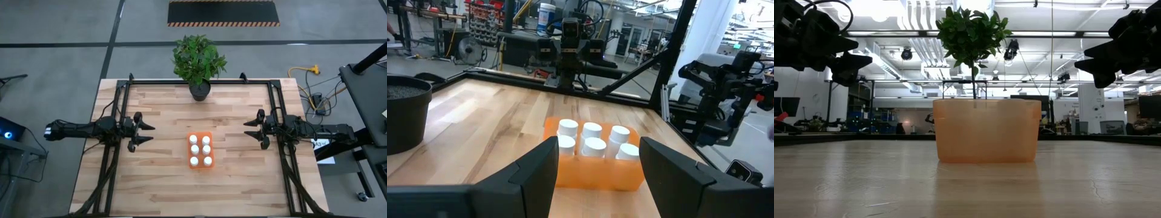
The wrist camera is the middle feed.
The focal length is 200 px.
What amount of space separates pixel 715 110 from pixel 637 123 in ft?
1.453

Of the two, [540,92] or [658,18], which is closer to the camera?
[540,92]

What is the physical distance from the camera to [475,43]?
3.266 m

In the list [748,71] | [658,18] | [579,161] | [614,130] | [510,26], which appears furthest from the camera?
[658,18]

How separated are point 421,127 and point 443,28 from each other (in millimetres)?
3811

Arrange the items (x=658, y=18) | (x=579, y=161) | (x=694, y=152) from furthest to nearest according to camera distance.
(x=658, y=18) → (x=694, y=152) → (x=579, y=161)

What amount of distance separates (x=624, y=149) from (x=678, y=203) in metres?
0.260

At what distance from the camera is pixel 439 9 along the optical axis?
11.375ft

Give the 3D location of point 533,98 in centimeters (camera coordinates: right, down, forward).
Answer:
(-16.6, -4.4, 66.9)

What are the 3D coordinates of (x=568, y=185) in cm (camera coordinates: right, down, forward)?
(-2.3, 12.3, 32.4)

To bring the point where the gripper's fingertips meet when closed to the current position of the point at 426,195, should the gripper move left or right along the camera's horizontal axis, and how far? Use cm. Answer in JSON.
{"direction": "left", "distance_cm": 3.8}

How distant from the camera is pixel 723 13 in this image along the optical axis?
2.648 metres

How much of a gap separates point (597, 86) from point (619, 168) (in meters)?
0.602

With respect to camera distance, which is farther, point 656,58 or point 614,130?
point 656,58

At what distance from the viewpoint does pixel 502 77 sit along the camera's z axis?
2.502 ft

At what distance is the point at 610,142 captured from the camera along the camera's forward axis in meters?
0.388

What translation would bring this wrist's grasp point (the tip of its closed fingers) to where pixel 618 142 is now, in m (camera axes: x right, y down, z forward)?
(0.060, 0.041, 0.274)

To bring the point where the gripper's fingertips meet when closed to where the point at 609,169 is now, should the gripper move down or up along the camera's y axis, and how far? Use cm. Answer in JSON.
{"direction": "down", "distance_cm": 7.5}

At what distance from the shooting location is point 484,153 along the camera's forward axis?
1.188 feet

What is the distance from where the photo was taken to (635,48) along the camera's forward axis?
14.156 ft

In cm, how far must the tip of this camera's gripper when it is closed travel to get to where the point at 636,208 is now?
26.0

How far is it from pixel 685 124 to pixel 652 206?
66.2 centimetres

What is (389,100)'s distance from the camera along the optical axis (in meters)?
0.275

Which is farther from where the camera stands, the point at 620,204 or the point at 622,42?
the point at 622,42

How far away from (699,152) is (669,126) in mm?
175

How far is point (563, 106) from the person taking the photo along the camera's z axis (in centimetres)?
65.4

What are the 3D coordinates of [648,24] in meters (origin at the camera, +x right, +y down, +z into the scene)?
(1.406, -1.855, 4.168)
